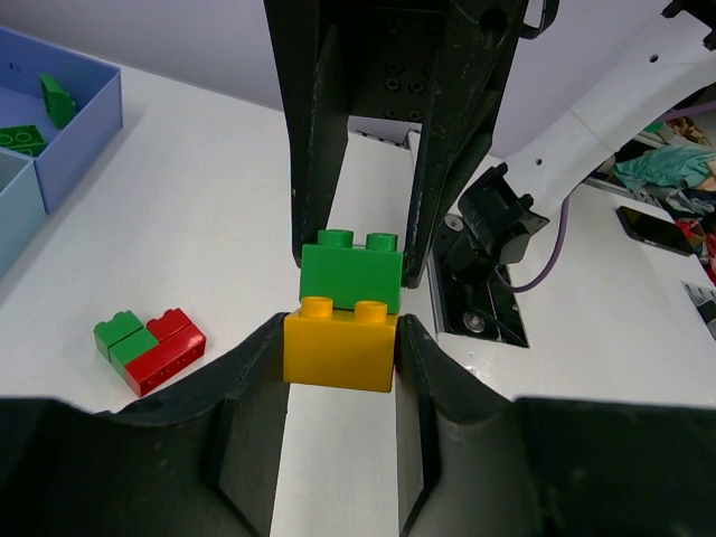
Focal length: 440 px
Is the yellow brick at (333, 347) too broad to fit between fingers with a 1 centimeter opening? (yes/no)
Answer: yes
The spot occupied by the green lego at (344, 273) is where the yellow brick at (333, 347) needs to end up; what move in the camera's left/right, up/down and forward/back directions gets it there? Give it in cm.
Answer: right: 0.3; up: 2.0; forward: 1.2
